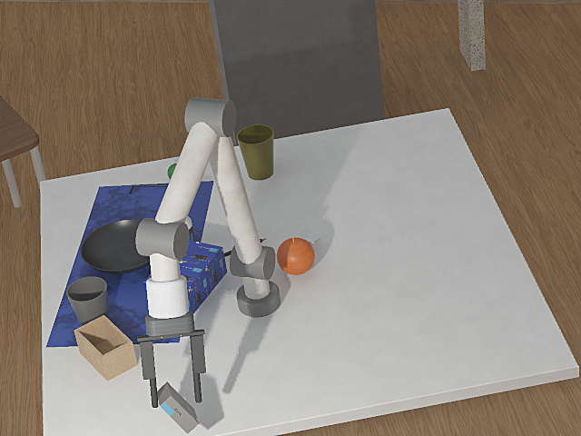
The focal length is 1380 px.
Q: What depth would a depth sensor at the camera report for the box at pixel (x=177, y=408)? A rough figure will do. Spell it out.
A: two hundred thirty-nine centimetres
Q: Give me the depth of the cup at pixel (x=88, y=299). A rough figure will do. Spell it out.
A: two hundred seventy-eight centimetres
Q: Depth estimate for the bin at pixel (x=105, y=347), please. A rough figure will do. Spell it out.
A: two hundred seventy-one centimetres
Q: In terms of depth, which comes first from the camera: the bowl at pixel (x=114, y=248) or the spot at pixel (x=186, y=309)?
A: the spot at pixel (x=186, y=309)
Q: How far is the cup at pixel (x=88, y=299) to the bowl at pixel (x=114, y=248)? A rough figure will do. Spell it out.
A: twenty-two centimetres
